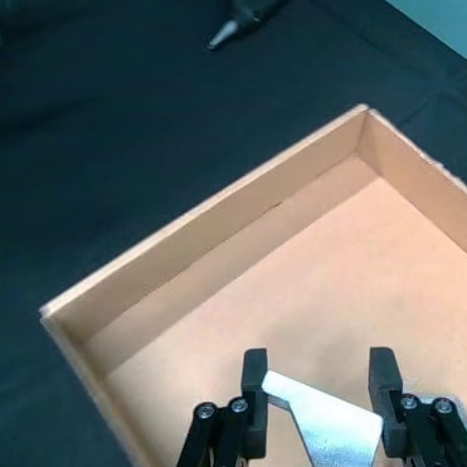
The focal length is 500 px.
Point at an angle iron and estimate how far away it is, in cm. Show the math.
Pixel: (315, 423)
Edges: (306, 450), (329, 394)
Apparent size = sqrt((329 - 306)^2 + (450 - 394)^2) = 61 px
Physical size ≈ 1.6 cm
Depth = focal length * physical size / apparent size = 500 * 1.6 / 61 = 13.1 cm
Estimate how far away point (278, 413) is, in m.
0.231
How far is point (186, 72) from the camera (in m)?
0.351
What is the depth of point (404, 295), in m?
0.270
